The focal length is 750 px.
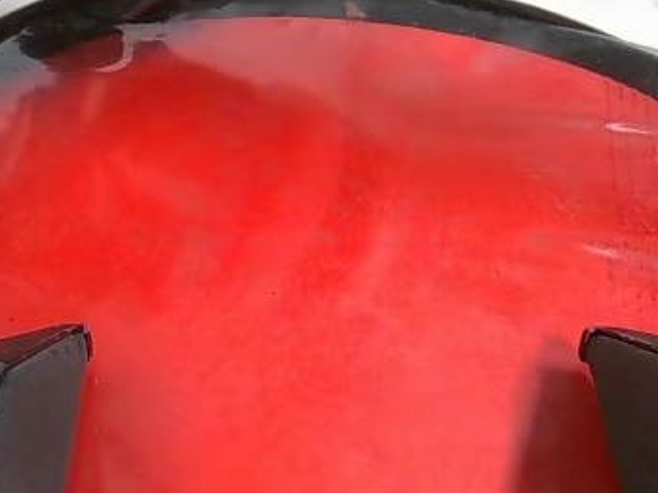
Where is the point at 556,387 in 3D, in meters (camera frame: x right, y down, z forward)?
(0.032, 0.020, 0.107)

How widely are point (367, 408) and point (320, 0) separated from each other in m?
0.097

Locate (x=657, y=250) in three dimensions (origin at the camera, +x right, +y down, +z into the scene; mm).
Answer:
(53, 1, 125)

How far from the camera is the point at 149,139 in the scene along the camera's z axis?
139 millimetres

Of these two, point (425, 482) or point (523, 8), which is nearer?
point (425, 482)

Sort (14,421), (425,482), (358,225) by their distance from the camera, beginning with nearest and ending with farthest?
1. (14,421)
2. (425,482)
3. (358,225)

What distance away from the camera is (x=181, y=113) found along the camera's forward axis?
0.473 ft

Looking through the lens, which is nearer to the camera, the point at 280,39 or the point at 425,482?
the point at 425,482

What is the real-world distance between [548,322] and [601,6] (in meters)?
0.140

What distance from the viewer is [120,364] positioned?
107 mm

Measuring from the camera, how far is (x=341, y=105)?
0.483 feet

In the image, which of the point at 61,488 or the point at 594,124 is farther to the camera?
the point at 594,124

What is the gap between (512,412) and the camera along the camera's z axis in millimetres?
104

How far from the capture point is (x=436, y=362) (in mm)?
109

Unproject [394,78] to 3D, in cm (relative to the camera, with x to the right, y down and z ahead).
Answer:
(1.3, -3.3, 15.2)

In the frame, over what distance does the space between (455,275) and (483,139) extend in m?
0.035

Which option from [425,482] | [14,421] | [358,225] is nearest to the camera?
[14,421]

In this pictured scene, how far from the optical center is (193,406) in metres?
0.103

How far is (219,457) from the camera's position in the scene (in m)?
0.098

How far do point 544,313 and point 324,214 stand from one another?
0.039 meters

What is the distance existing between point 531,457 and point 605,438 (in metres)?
0.011

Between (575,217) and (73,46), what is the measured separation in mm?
105

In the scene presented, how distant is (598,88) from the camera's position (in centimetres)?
14.9
